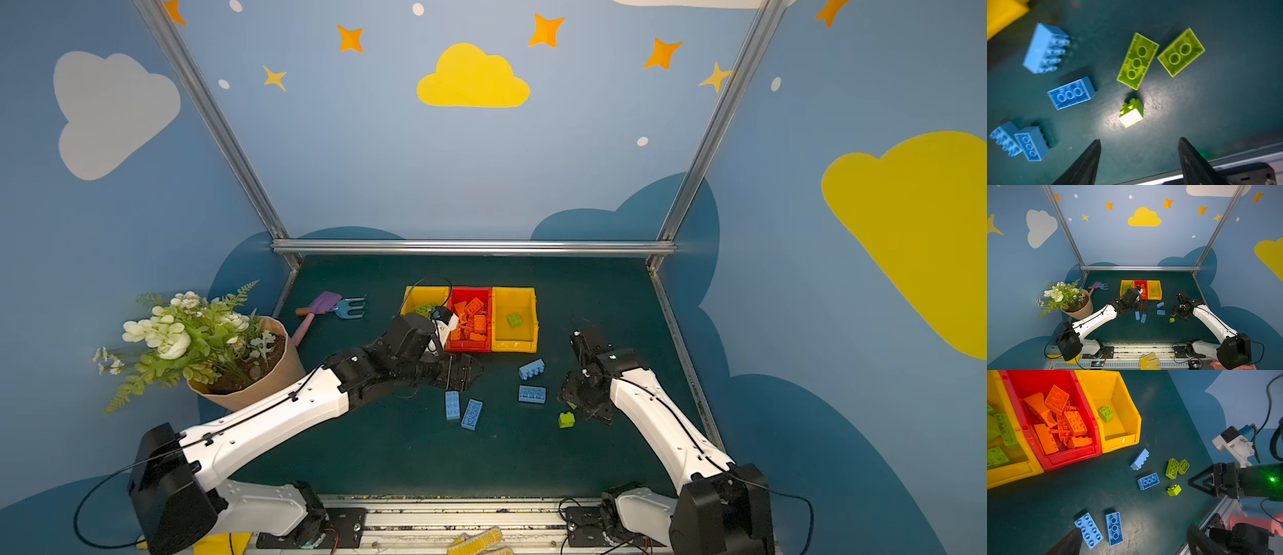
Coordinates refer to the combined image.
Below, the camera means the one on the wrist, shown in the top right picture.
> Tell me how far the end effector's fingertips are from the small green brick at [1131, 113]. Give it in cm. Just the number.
5.9
